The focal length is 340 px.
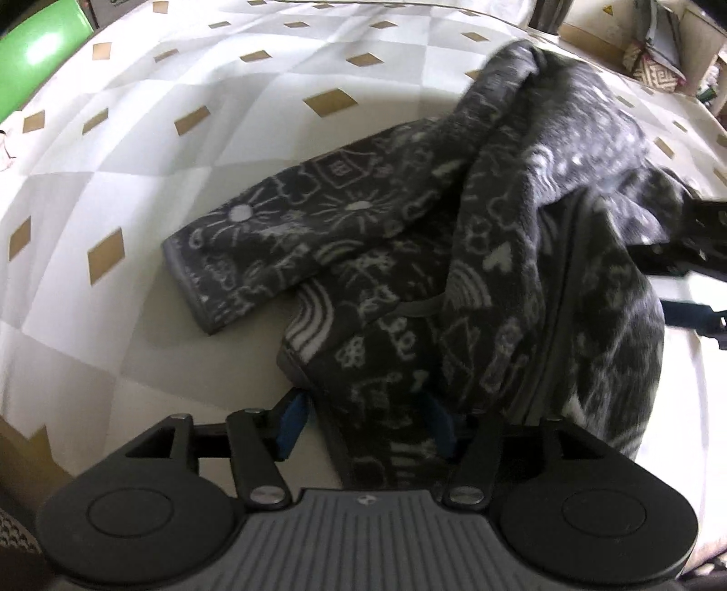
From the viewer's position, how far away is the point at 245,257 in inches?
7.64

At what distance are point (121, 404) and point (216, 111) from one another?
0.31m

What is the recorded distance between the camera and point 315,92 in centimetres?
30.4

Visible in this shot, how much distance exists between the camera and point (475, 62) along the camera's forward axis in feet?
1.28

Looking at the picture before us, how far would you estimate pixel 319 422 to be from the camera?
0.16m

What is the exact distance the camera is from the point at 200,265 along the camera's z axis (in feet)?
0.65

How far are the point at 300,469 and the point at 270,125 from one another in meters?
0.29

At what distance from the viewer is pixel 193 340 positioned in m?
0.19

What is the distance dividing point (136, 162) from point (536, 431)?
386 mm

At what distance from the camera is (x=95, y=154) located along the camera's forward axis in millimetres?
262

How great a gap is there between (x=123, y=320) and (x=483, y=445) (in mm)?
241

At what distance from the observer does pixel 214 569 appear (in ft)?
0.13

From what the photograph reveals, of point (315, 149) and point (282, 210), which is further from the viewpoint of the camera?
point (315, 149)

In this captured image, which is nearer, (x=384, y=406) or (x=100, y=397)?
(x=384, y=406)

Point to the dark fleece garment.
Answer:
(477, 254)

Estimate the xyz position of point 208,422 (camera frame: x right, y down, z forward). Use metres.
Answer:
(-0.088, 0.059, 0.169)

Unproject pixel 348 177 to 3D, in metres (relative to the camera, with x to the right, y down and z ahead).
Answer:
(-0.012, -0.097, 0.224)

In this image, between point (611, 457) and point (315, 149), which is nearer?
point (611, 457)
